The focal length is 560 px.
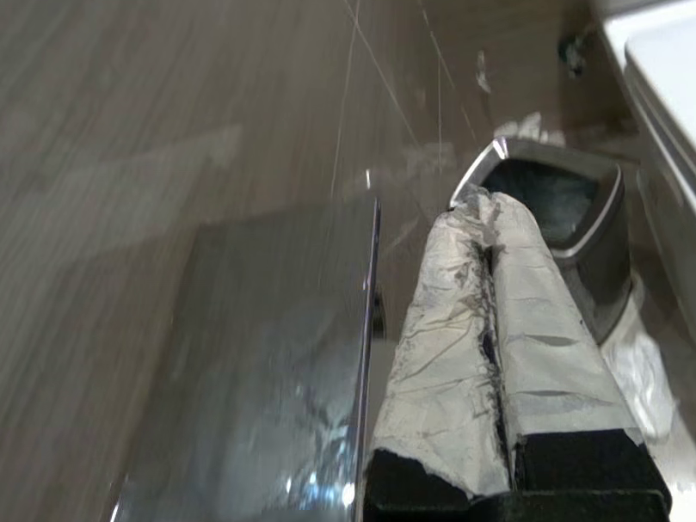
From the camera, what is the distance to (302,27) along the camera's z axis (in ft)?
1.639

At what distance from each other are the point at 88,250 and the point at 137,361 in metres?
0.053

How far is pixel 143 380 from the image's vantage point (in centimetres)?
26.4

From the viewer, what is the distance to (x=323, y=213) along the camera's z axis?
292 mm

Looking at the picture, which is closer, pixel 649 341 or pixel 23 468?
pixel 23 468

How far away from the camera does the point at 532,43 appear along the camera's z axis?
1.053 meters

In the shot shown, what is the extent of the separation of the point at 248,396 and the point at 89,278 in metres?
0.083

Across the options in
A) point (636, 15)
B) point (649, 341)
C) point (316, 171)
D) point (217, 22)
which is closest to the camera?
point (217, 22)

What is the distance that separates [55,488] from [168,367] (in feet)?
0.209

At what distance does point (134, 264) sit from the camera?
0.898 ft

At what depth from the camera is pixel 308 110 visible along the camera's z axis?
1.565 ft

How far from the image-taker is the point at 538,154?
0.819m

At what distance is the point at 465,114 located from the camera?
1.236m

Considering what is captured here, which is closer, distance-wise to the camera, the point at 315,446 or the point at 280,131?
the point at 315,446

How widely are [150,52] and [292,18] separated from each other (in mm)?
207

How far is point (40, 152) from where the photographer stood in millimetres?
240

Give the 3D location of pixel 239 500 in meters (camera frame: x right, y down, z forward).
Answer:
(-0.039, 0.088, 0.216)

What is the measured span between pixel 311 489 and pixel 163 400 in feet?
0.283

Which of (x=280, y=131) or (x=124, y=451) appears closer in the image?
(x=124, y=451)

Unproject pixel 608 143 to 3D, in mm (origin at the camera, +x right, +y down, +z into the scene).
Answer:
(574, -261, 1157)

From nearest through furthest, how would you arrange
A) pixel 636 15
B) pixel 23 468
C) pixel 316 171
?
pixel 23 468
pixel 316 171
pixel 636 15

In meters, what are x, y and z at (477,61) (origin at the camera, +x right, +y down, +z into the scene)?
(0.268, -0.412, 1.113)

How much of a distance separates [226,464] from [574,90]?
112.9 cm
